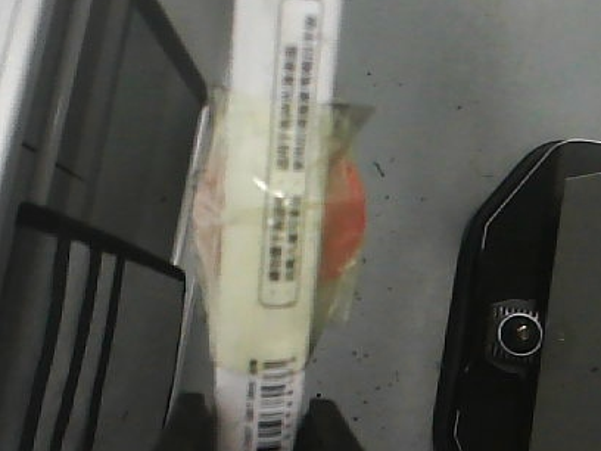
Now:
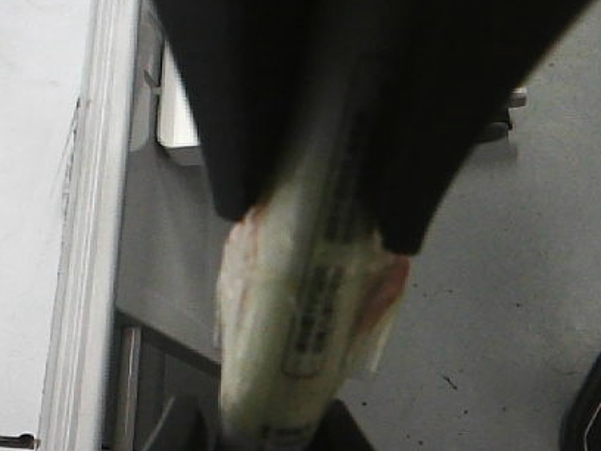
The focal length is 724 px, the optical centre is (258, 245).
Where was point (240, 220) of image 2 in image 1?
moved
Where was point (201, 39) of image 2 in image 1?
moved
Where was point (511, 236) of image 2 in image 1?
[470, 41]
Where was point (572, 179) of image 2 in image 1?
out of view
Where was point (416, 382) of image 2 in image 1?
hidden
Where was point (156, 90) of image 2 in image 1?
out of view
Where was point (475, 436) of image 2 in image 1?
[390, 219]
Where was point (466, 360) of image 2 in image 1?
[398, 151]
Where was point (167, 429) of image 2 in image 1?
on the gripper
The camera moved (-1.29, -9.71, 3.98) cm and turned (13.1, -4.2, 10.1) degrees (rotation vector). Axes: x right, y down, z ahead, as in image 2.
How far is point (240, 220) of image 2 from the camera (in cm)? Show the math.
Match in image 1: it moved, so can't triangulate
Estimated depth ≈ 9.3 cm
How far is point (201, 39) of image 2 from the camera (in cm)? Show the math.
Match in image 1: it moved, so can't triangulate
Estimated depth ≈ 7.0 cm
